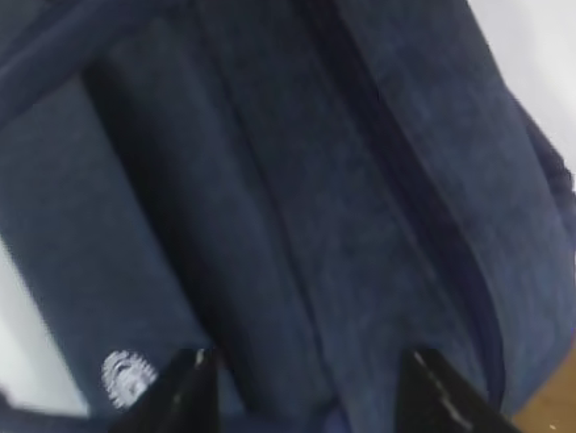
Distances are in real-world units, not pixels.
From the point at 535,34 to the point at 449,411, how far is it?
0.422 m

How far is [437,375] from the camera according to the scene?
0.102 meters

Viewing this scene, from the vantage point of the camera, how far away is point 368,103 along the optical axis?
159mm

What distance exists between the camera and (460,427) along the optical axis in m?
0.087

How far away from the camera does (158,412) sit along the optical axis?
9.0 centimetres

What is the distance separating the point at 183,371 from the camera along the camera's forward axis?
0.103m

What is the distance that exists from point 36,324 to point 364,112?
22.1 cm

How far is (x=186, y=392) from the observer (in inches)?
3.77

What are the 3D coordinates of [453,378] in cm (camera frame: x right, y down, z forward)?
(2.6, 2.6, 10.2)

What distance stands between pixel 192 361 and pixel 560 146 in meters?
0.417

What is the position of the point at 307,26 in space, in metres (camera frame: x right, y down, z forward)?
(0.005, -0.046, 0.156)

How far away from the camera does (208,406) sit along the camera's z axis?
0.343 feet

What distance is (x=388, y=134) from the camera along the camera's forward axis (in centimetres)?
16.0

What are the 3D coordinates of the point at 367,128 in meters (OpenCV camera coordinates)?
(0.020, -0.022, 0.159)

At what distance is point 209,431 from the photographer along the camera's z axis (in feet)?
0.350
